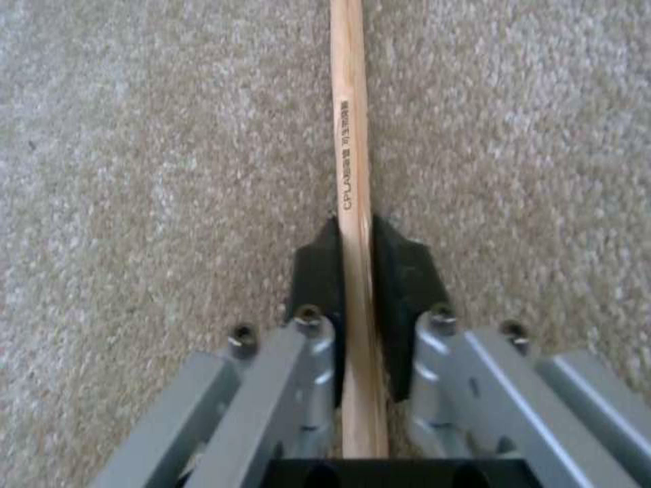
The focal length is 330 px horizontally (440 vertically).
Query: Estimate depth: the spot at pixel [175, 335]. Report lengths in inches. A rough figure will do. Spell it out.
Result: five inches
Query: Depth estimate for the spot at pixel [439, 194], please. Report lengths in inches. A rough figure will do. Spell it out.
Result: five inches
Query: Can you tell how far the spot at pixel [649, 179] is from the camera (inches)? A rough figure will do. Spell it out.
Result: four inches
